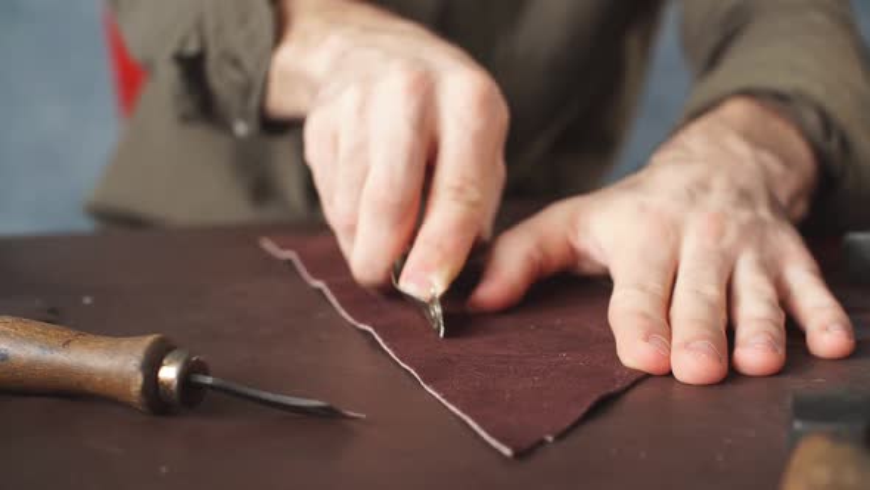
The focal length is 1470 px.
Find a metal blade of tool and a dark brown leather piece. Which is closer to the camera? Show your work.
Metal blade of tool: at (272, 399), depth: about 56.0 cm
Dark brown leather piece: at (488, 350), depth: about 62.5 cm
Depths: 56.0 < 62.5
Answer: metal blade of tool
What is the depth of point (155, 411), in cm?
56.2
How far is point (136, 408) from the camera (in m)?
0.564
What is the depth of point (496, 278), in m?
0.691
